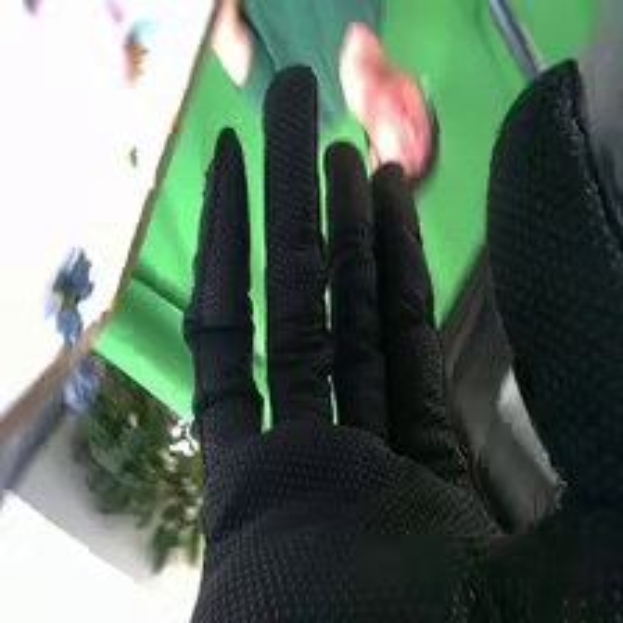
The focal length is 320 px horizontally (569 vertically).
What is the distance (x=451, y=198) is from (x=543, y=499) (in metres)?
1.461

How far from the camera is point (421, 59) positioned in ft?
4.221

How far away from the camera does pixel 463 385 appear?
116.35 inches

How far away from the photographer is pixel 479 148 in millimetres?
1403

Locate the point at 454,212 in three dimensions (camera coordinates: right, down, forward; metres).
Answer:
(0.671, -0.261, 1.500)

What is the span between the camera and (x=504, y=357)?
2564 millimetres

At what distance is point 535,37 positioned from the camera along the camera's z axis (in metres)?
1.280

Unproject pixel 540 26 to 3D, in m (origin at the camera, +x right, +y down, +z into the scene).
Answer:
(0.929, -0.654, 1.277)

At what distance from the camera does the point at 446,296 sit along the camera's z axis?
160.9 cm

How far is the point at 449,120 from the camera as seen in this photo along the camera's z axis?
1.365 metres

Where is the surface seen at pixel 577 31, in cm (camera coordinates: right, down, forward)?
(109.6, -65.2, 130.2)

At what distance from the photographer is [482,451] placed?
2.586 metres

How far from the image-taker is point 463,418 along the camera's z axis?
286.7cm

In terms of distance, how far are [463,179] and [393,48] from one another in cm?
48.3
